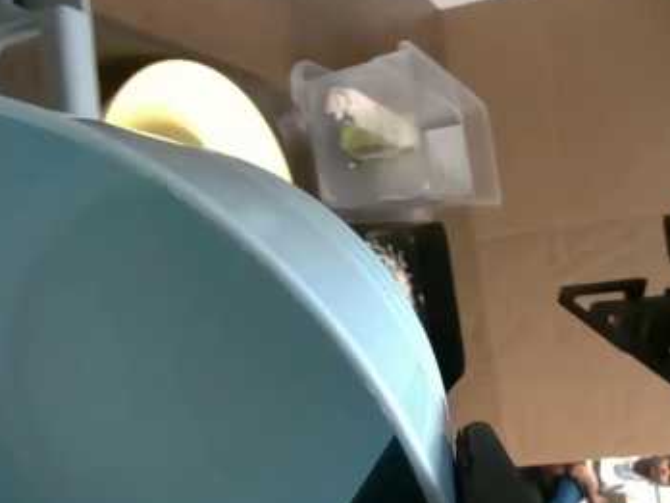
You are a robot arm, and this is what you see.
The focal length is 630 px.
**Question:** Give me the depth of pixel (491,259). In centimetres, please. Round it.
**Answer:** Approximately 107 cm

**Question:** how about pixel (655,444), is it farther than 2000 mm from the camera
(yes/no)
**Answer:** No

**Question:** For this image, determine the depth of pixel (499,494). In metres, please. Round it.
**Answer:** Approximately 0.07 m

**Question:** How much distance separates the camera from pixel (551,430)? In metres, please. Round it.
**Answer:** Approximately 1.05 m

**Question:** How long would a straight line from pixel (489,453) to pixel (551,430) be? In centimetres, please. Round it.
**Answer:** Approximately 108 cm

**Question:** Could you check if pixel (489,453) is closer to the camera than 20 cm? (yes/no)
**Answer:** Yes

